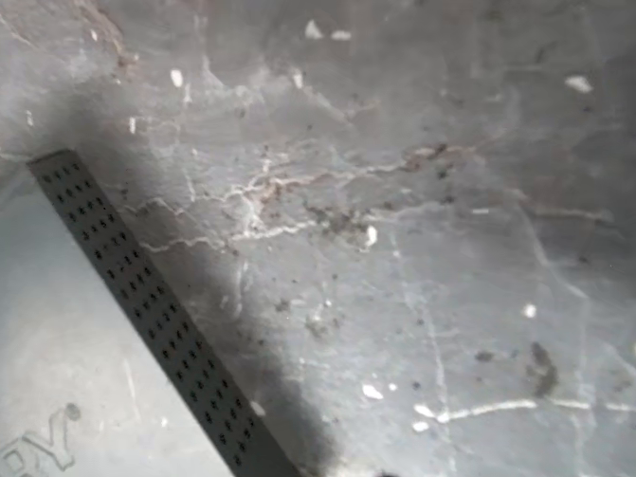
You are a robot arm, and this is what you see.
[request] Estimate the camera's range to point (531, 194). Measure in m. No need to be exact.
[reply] 0.15 metres, roughly.
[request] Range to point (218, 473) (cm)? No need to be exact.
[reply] 14 centimetres, roughly.
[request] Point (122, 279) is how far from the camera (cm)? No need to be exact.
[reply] About 14 centimetres from the camera.
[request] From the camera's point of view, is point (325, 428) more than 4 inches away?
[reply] Yes
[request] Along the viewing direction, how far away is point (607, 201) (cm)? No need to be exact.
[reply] That's 15 centimetres.
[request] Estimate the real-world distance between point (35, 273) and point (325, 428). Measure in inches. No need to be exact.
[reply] That's roughly 3 inches.
